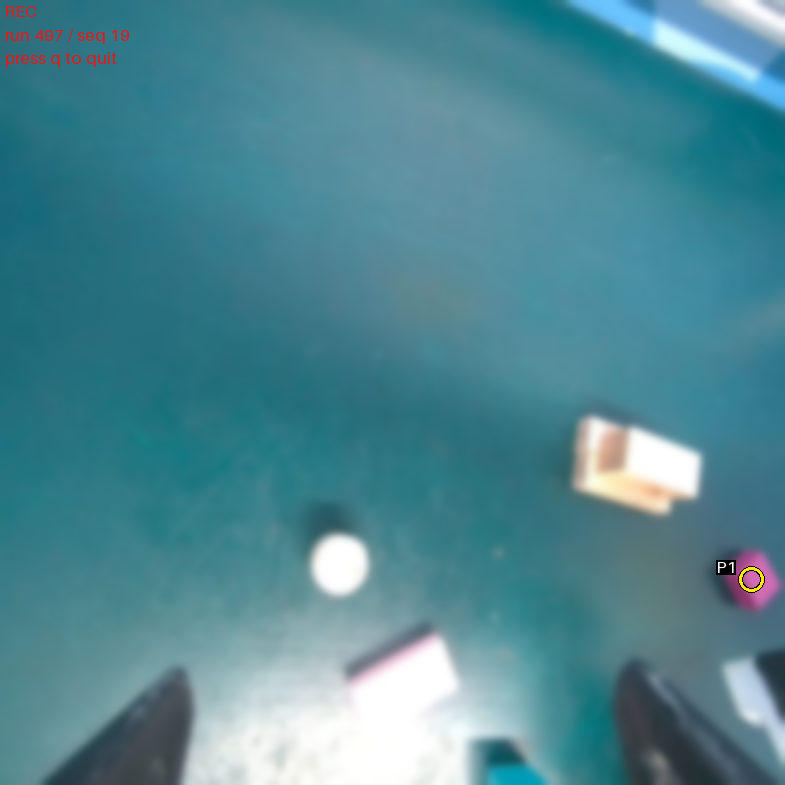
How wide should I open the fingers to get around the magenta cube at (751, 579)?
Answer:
Roughly 3.7cm.
